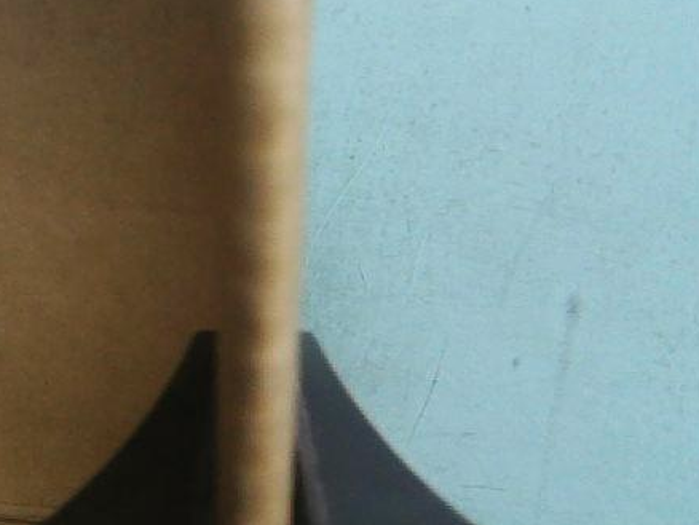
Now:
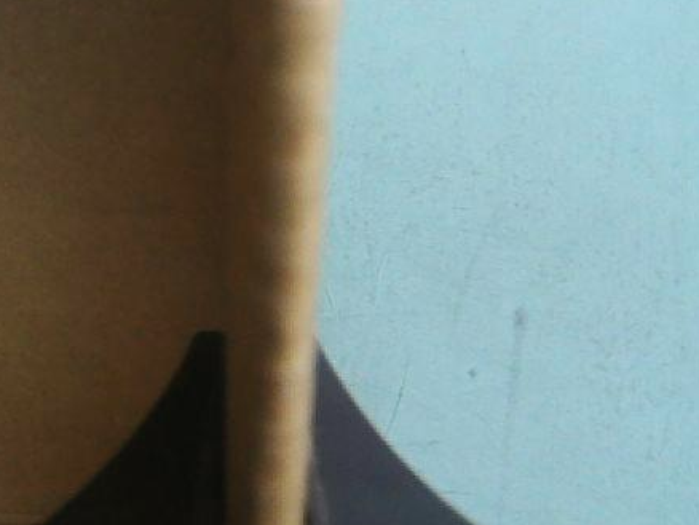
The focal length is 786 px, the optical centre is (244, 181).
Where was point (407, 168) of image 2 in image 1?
[456, 138]
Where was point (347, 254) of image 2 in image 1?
[384, 230]
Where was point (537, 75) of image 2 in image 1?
[612, 36]
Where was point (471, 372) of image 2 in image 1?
[515, 362]
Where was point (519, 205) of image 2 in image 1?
[581, 181]
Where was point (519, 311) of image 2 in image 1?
[573, 298]
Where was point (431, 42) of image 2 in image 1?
out of view
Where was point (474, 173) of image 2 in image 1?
[532, 144]
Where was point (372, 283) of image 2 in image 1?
[410, 261]
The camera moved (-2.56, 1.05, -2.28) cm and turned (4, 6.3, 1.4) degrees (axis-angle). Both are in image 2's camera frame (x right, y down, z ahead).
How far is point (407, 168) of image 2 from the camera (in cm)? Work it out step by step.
Match in image 1: (456, 138)
Lens distortion: small
Corrected for the turn = (456, 138) rotated by (-4, -6.3, -1.4) degrees = (365, 189)
Disparity in x = 365 - 407 = -42 px
Pixels from centre = 365 - 244 = 121 px
Depth = (focal length * move right - pixels from centre * move ahead) / disparity = (786 * (-2.56) - 121 * (-2.28)) / (-42) = (-2012.16 - (-275.88)) / (-42) = -1736.28 / (-42) = 41.3 cm
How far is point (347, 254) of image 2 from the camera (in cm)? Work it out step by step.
Match in image 1: (384, 230)
Lens distortion: small
Corrected for the turn = (384, 230) rotated by (-4, -6.3, -1.4) degrees = (299, 282)
Disparity in x = 299 - 347 = -48 px
Pixels from centre = 299 - 244 = 55 px
Depth = (focal length * move right - pixels from centre * move ahead) / disparity = (786 * (-2.56) - 55 * (-2.28)) / (-48) = (-2012.16 - (-125.4)) / (-48) = -1886.76 / (-48) = 39.3 cm
